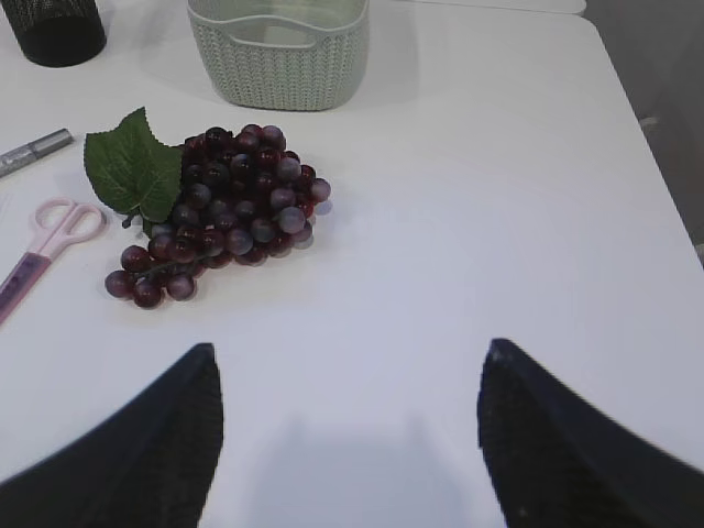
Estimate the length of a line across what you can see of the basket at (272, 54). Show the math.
True size ≈ 14.8 cm
Edges: (200, 55), (366, 55)
Size in pixels = 366 - 200 = 166 px
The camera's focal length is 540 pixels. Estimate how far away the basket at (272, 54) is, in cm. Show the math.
Depth = focal length * true size / size in pixels = 540 * 14.8 / 166 = 48.1 cm
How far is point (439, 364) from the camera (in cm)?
36.2
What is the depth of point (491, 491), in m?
0.316
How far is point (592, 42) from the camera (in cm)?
61.7
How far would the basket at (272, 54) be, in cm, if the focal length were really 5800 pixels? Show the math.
Depth = focal length * true size / size in pixels = 5800 * 14.8 / 166 = 517.1 cm
